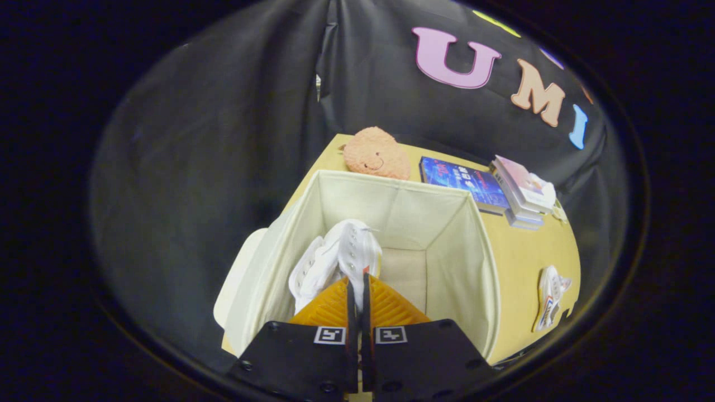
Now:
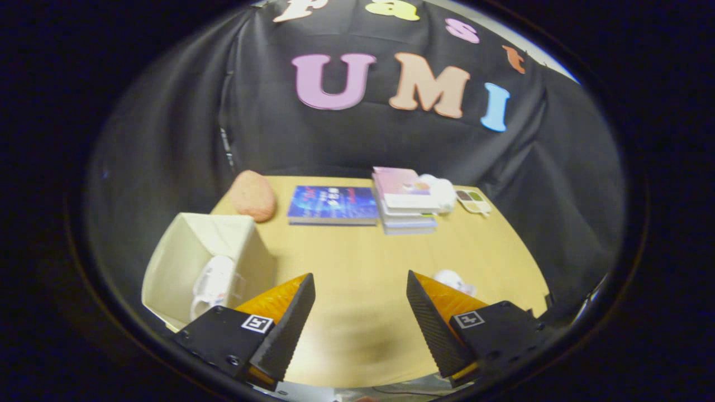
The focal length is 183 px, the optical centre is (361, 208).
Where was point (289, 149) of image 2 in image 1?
[399, 114]
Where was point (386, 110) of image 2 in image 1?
[504, 102]
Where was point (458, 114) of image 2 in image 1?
[555, 124]
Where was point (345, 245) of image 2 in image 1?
[486, 234]
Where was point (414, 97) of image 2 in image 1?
[529, 100]
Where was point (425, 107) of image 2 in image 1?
[535, 110]
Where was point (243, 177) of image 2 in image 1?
[372, 134]
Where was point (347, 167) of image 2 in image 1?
[456, 147]
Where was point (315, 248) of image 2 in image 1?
hidden
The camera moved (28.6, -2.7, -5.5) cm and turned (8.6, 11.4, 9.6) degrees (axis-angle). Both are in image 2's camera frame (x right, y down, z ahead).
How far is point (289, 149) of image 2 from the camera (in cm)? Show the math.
Match in image 1: (399, 114)
Lens distortion: too large to triangulate
Estimated depth ≈ 75.5 cm
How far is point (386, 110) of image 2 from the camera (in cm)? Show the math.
Match in image 1: (504, 102)
Lens distortion: too large to triangulate
Estimated depth ≈ 66.9 cm
